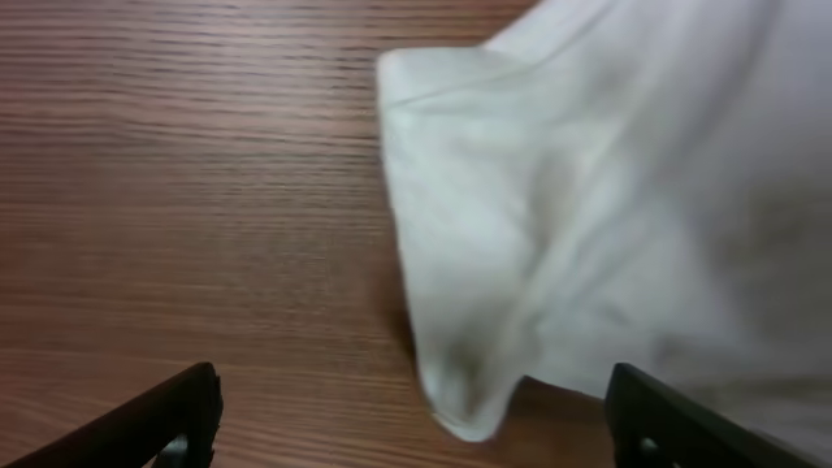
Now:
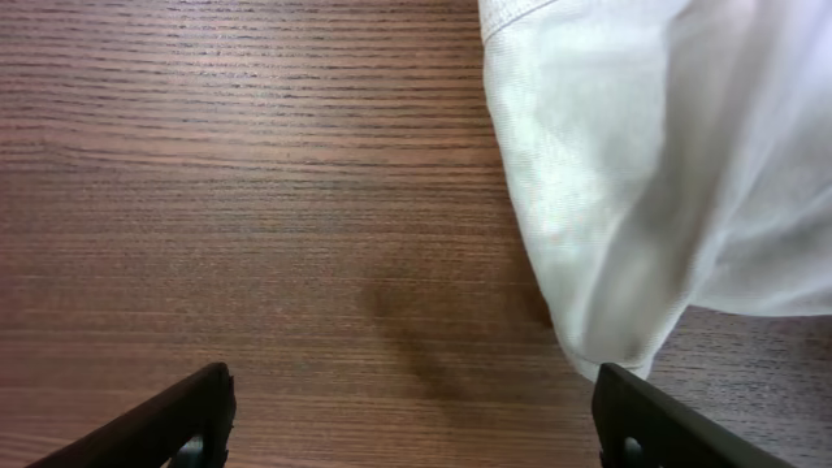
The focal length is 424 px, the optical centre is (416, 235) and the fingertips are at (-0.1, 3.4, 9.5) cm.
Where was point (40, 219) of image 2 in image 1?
[102, 191]
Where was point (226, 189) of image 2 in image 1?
[277, 163]
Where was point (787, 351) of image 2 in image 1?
out of view
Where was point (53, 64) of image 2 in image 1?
[114, 37]
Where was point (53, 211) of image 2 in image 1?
[114, 183]
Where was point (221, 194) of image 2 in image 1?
[272, 168]
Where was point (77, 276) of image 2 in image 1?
[138, 248]
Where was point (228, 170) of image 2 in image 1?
[280, 144]
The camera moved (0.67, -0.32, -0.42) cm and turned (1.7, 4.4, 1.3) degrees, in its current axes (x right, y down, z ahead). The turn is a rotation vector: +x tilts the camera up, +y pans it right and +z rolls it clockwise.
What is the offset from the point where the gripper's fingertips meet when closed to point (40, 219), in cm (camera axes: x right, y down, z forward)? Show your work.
Match in image 1: (102, 191)
Lens distortion: small
With the camera's turn undone = (102, 191) rotated by (-1.7, -4.4, -1.3) degrees = (48, 209)
Shift in y = 209 - 219 = -10 px
Pixels from centre = 209 - 235 = -26 px
Depth = (focal length · move down - pixels from centre · move ahead) / shift = (424 · (-0.32) - (-26) · (-0.42)) / (-10) = (-135.68 - 10.92) / (-10) = -146.6 / (-10) = 14.7 cm
Right of the camera ≈ -13.2 cm
Down from the camera ≈ -0.6 cm
Offset = (right, down, depth) - fingertips = (-13.2, -0.6, 14.7) - (-0.1, 3.4, 9.5) = (-13.1, -4.0, 5.2) cm
Is that point where the fingertips would close? no
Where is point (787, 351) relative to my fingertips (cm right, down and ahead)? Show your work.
Match in image 1: out of view, so can't triangulate
Depth by eye ≈ 14.5 cm
Right of the camera ≈ 12.9 cm
Down from the camera ≈ 4.0 cm
Offset = (right, down, depth) - fingertips = (12.9, 4.0, 14.5) - (-0.1, 3.4, 9.5) = (13.0, 0.6, 5.0) cm
Is that point where the fingertips would close? no
